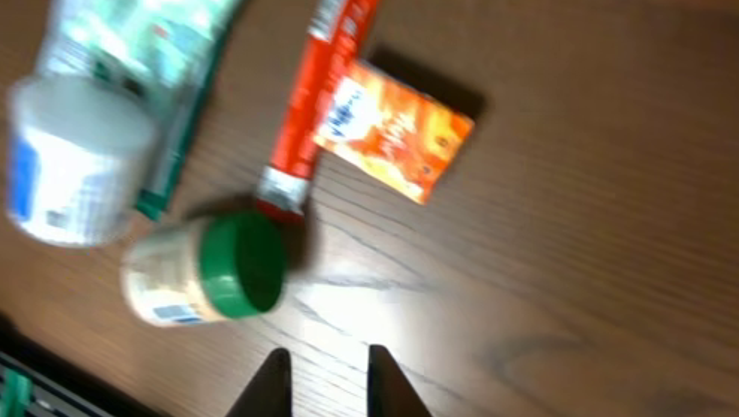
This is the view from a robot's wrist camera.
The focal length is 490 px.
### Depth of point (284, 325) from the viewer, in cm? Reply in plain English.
Somewhere near 33.5 centimetres.

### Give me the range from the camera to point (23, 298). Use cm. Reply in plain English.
Its depth is about 39.6 centimetres.

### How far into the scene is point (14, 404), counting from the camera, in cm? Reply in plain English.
I'd estimate 40.0 centimetres.

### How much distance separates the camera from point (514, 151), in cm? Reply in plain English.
Approximately 27.7 centimetres.

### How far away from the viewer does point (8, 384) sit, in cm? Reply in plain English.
Looks like 39.2 centimetres.

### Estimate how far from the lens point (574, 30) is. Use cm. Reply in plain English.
Looks like 25.9 centimetres.

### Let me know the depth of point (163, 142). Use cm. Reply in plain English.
31.8 centimetres, roughly.

